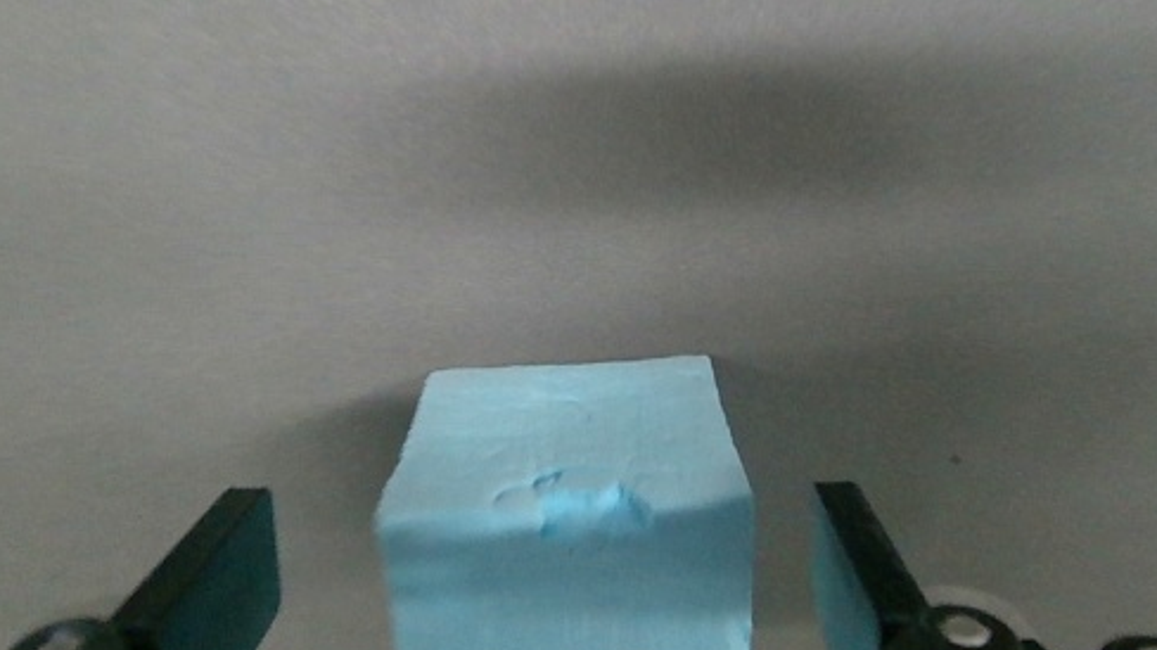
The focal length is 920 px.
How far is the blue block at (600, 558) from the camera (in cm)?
14.4
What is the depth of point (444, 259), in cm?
18.8
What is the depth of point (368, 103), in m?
0.181
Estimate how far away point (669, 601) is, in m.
0.144
